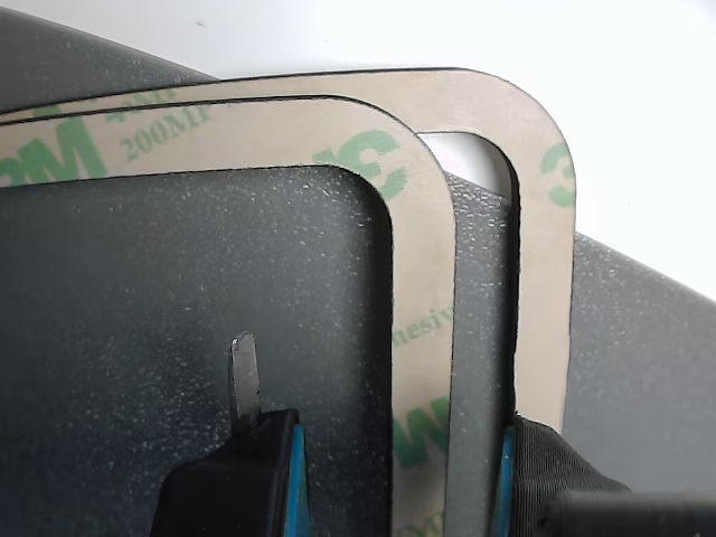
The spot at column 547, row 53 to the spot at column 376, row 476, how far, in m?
Looks like 0.088 m.
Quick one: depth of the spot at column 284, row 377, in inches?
The camera is 5.6 in from the spot at column 284, row 377.
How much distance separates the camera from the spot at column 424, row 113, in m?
Estimated at 0.123 m.
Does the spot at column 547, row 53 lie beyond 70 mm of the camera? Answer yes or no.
Yes.
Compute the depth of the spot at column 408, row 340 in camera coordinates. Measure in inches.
Its depth is about 5.1 in.
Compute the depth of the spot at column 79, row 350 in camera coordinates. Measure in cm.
The camera is 13.6 cm from the spot at column 79, row 350.
